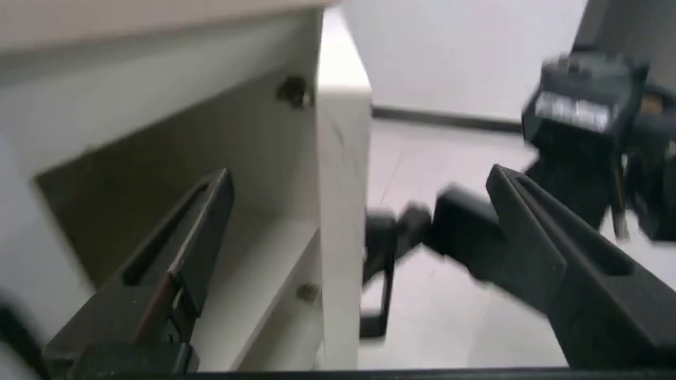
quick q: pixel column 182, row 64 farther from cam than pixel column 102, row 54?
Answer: Yes
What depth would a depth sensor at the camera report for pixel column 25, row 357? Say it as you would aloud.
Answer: Six inches
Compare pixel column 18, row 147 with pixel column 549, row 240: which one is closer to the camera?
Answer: Pixel column 549, row 240
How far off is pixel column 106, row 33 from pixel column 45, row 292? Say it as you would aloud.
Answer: Six inches
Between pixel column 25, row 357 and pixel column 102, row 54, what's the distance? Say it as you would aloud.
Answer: Six inches
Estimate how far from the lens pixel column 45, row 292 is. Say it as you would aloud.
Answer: Seven inches
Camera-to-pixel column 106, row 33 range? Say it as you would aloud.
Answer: Seven inches
